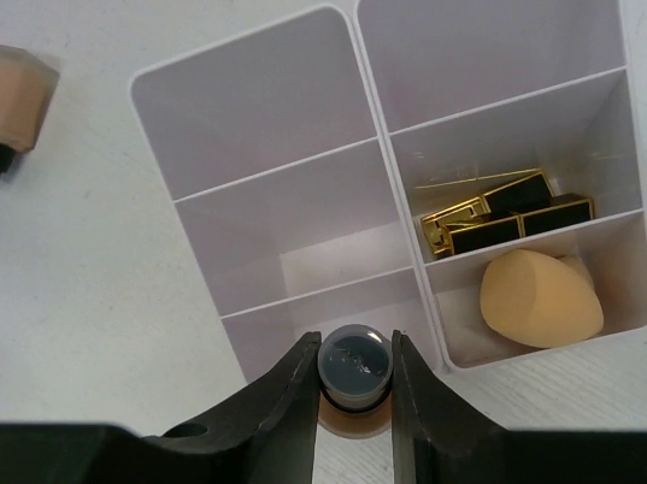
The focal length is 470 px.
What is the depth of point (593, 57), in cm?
19.1
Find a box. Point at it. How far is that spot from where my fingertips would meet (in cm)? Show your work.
Where the fingertips would meet: pixel (357, 346), depth ≈ 14.9 cm
Box: pixel (309, 135), depth ≈ 23.6 cm
Ahead = object depth - fingertip depth = 23.6 - 14.9 = 8.7 cm
Right of the fingertips ≈ -2.8 cm
Down from the fingertips ≈ -9.6 cm
Distance = √(ahead² + right² + down²) = √(8.7² + (-2.8)² + (-9.6)²) = 13.3 cm
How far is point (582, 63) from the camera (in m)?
0.202
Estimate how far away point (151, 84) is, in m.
0.192
